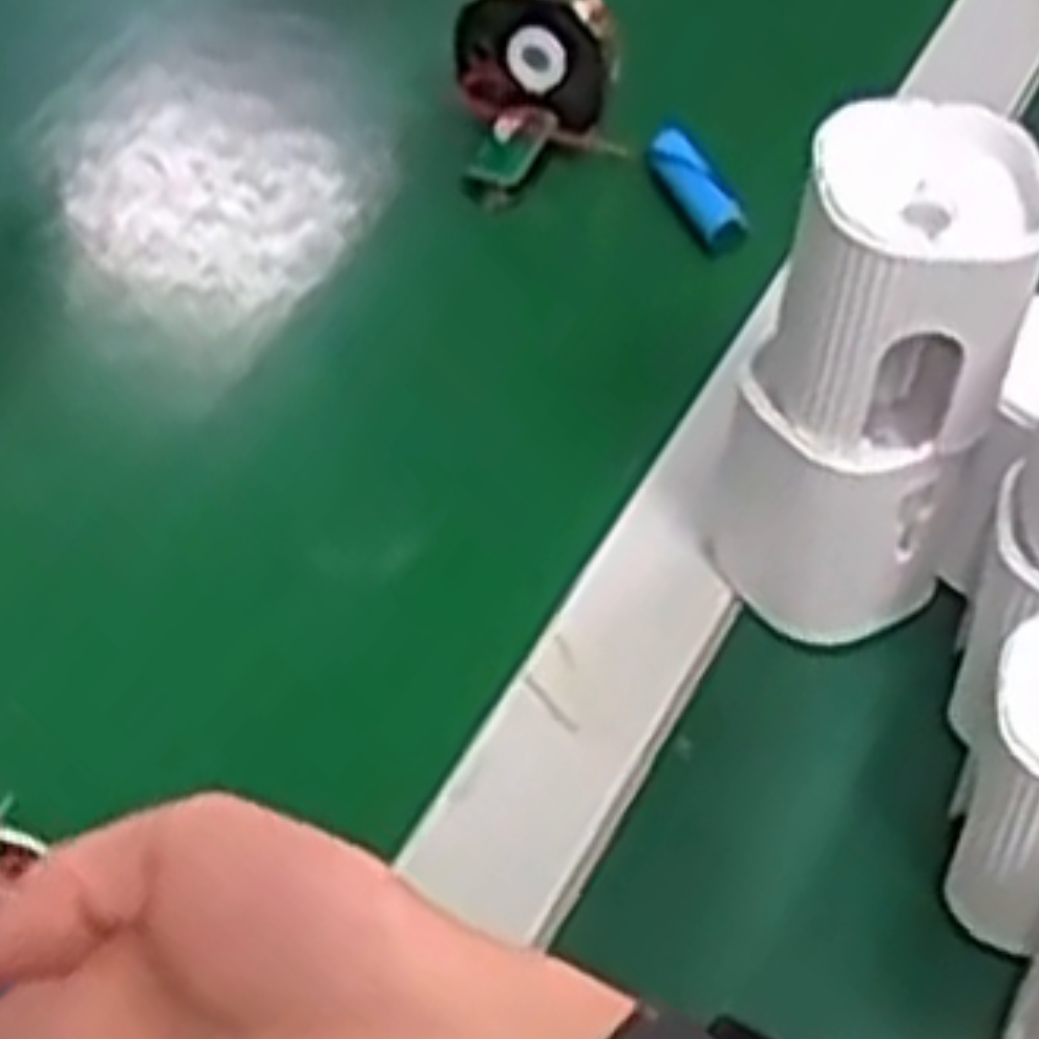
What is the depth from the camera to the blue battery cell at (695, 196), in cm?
68.9
